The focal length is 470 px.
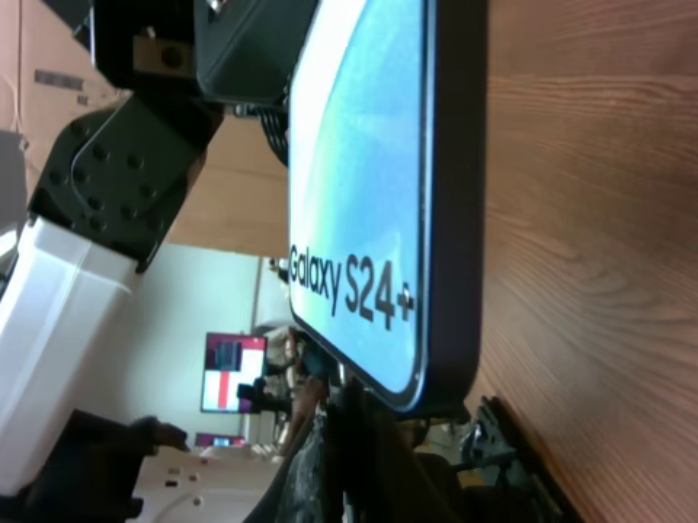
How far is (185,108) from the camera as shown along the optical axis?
22.5 centimetres

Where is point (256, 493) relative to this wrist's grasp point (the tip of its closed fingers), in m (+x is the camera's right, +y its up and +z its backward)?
(-0.070, -0.134, -0.249)

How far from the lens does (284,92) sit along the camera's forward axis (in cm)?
13.1

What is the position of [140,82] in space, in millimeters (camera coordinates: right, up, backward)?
(-64, 55, -146)

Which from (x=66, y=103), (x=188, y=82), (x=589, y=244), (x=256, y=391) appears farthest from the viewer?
(x=256, y=391)

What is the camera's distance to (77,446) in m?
0.33

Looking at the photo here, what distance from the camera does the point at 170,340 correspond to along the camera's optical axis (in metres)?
3.67

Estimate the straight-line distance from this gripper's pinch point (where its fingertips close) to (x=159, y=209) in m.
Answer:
0.18

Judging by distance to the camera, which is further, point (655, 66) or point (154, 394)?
point (154, 394)

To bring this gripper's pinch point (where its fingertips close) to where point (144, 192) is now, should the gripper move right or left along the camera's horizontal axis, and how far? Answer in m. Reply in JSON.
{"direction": "left", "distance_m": 0.101}

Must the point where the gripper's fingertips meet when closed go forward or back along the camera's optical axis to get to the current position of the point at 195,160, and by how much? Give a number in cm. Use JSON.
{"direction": "forward", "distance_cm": 13.7}

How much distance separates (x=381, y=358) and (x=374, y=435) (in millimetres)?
21

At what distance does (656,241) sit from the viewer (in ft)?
1.14

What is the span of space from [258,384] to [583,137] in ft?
7.19

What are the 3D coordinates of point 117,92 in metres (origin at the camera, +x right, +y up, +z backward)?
(-0.355, 0.260, -0.731)

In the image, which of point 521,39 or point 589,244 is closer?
point 589,244

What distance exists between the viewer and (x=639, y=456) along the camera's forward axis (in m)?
0.34

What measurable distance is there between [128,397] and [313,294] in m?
4.10

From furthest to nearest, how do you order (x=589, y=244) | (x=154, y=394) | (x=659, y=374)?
(x=154, y=394)
(x=589, y=244)
(x=659, y=374)

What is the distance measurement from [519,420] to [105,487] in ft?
1.27

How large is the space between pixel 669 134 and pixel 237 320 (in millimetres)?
3574

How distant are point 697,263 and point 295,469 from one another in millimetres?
349

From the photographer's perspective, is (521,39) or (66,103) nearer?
(521,39)

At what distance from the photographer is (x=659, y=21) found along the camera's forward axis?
0.37 m

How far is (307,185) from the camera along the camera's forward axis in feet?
0.35

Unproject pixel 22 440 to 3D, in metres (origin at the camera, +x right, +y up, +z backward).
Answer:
(-0.187, -0.103, -0.277)

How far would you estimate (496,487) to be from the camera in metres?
0.41
